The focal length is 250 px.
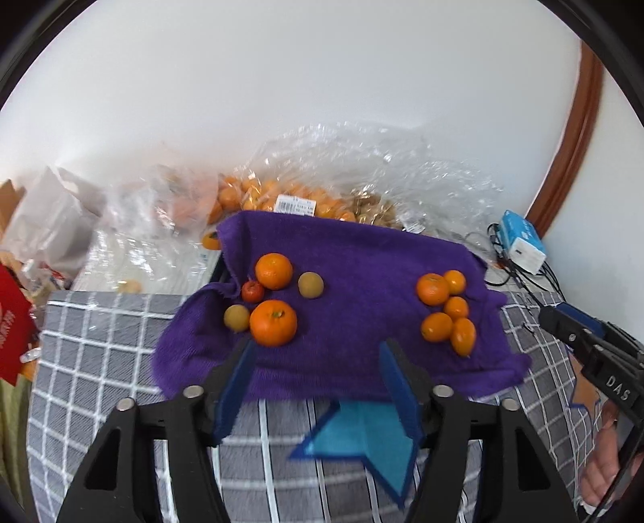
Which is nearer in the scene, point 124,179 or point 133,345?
point 133,345

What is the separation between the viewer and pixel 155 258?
0.796ft

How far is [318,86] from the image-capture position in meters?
0.297

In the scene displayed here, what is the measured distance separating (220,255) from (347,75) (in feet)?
1.081

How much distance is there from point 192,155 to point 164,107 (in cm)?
10.9

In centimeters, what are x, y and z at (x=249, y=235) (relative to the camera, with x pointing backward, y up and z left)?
(-29.7, 5.4, 8.5)

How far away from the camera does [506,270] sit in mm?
365

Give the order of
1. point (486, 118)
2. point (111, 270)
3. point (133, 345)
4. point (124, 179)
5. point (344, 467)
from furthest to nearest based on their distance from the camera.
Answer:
point (486, 118) → point (124, 179) → point (111, 270) → point (133, 345) → point (344, 467)

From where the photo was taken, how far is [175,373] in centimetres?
15.2

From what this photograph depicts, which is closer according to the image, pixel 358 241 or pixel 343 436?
pixel 343 436

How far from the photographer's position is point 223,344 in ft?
0.660

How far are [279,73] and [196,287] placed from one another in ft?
1.084

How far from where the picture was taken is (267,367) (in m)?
0.203

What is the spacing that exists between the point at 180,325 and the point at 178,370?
0.040 m

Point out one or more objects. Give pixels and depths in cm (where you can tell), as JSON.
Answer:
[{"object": "single towel", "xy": [363, 274], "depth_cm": 29.8}, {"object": "grey checked cover", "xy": [100, 363]}]

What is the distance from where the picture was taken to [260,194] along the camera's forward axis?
1.101 ft

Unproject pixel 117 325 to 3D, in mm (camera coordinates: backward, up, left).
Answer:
(-196, -50, 214)

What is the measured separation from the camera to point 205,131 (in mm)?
328
